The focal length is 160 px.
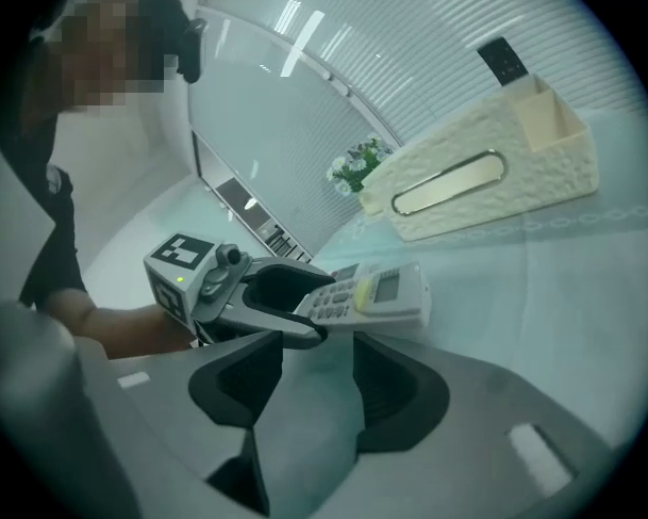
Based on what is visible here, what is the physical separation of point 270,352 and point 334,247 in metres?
0.39

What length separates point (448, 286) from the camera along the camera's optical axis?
0.12 metres

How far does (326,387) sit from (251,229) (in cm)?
225.5

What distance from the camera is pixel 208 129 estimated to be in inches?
36.57

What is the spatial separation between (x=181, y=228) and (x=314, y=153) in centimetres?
199.2

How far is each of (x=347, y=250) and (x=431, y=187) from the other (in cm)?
24.5

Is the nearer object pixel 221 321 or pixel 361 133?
pixel 221 321

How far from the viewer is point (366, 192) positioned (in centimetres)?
38.5

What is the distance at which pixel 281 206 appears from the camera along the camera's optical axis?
3.871 feet

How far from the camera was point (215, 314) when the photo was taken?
125 millimetres

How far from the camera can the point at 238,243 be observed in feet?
6.47

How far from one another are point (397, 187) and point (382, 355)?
0.16 m

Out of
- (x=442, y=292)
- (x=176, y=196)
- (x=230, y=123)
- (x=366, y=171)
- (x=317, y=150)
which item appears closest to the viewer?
(x=442, y=292)

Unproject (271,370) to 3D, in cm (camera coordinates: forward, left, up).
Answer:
(8.2, 3.0, -6.6)

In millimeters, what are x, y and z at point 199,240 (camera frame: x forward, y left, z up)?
(158, 145, 22)

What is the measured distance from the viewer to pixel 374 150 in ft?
1.08

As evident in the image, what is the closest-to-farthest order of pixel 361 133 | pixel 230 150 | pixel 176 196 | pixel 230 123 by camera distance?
pixel 361 133 < pixel 230 123 < pixel 230 150 < pixel 176 196

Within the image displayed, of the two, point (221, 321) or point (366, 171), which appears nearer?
point (221, 321)

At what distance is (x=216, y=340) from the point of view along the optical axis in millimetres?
135

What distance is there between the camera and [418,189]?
14.5cm

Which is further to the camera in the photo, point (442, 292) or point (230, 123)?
point (230, 123)

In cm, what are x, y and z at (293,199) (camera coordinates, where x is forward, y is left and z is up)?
(105.3, 21.2, 41.0)

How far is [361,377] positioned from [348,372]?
54mm
